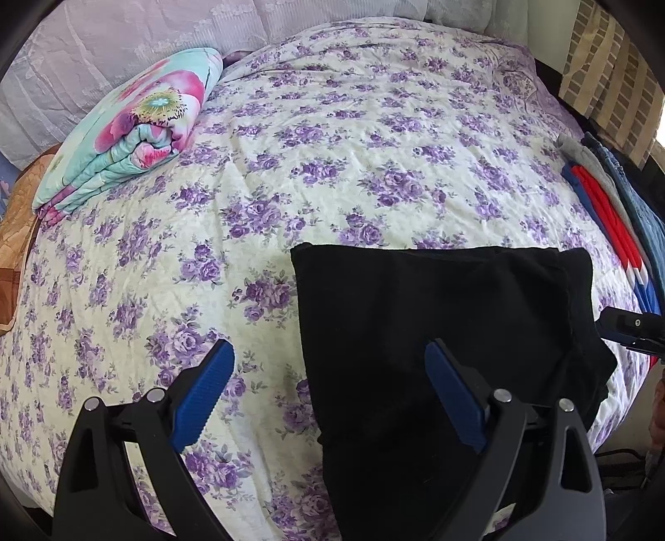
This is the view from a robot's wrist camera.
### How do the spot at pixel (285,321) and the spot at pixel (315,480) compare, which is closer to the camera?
the spot at pixel (315,480)

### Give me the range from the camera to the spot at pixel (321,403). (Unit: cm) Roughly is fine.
around 15 cm

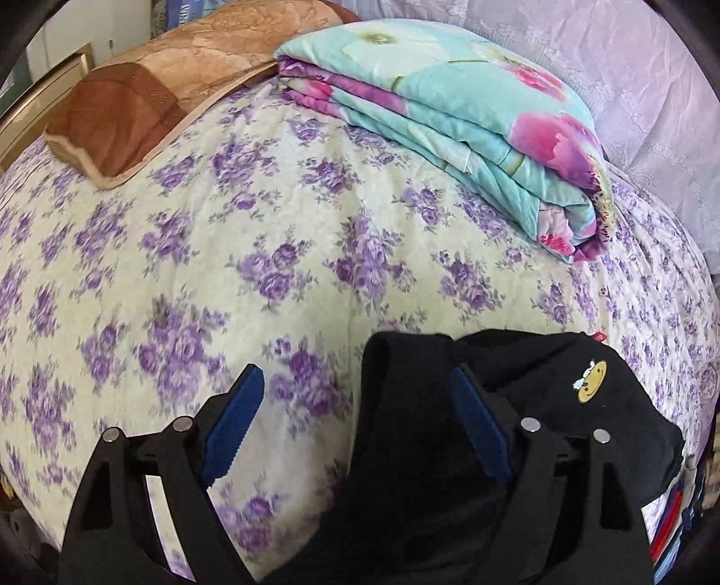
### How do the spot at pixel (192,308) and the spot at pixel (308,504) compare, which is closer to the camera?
the spot at pixel (308,504)

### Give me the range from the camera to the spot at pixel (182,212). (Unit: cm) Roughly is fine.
around 18 cm

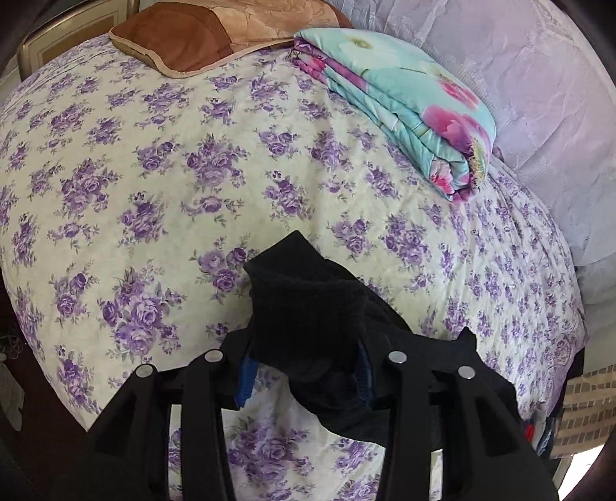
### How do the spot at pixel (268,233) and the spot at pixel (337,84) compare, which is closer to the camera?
the spot at pixel (268,233)

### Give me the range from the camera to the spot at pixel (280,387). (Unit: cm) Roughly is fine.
around 18 cm

